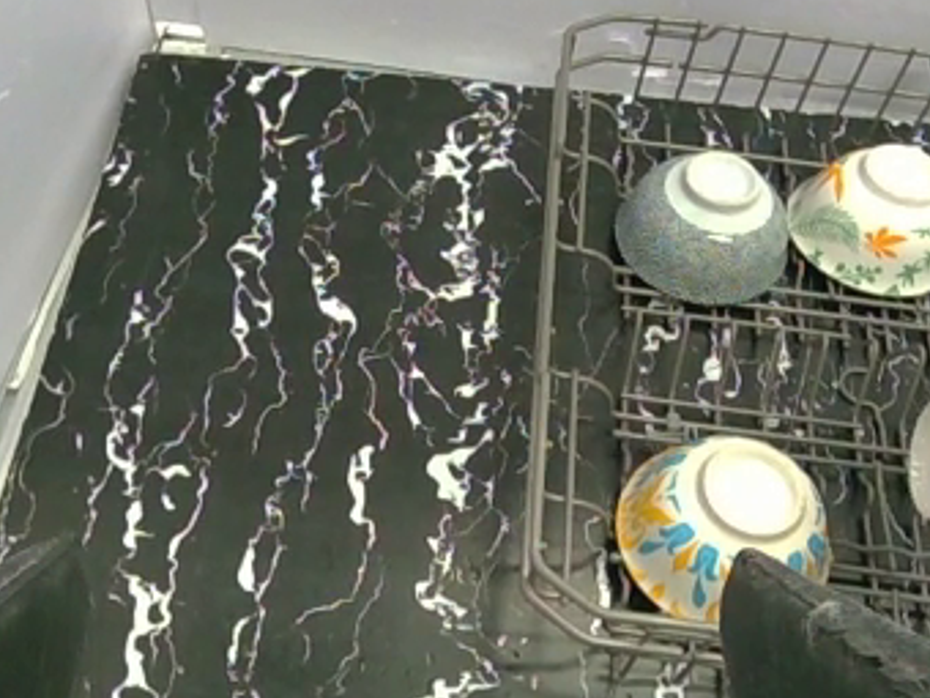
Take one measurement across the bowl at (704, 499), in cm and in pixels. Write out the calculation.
Actual size ≈ 10.6 cm
Edge pixels: (625, 562), (814, 490)
Size in the image = sqrt((814 - 625)^2 + (562 - 490)^2) = 202 px
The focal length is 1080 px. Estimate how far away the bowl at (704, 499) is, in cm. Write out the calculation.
Distance = focal length * actual size / size in the image = 1080 * 10.6 / 202 = 56.7 cm
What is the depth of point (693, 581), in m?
0.558
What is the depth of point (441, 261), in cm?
72.1
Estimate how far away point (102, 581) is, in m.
0.589
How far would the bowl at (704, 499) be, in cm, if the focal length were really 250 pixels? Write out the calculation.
Distance = focal length * actual size / size in the image = 250 * 10.6 / 202 = 13.1 cm
